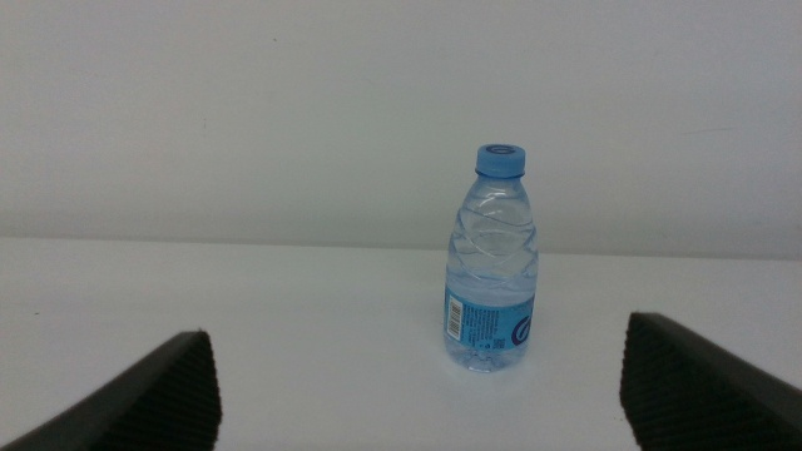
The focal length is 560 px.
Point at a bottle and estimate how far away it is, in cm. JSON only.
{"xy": [491, 268], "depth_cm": 37.0}
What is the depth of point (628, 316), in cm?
50.0
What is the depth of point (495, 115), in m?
0.604
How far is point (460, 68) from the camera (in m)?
0.584
